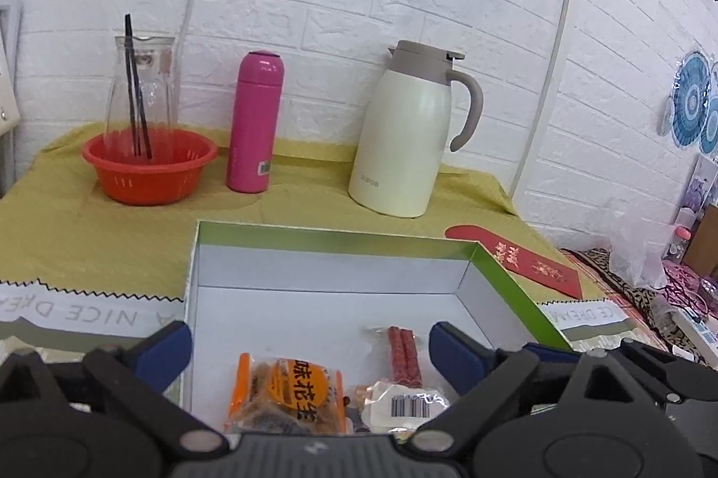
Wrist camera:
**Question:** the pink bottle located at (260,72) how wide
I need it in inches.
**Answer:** 2.5 inches

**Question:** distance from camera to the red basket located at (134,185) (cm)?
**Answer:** 44.2 centimetres

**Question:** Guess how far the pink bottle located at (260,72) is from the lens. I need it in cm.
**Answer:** 49.6 centimetres

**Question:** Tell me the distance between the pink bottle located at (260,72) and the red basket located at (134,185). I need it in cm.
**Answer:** 22.1 centimetres

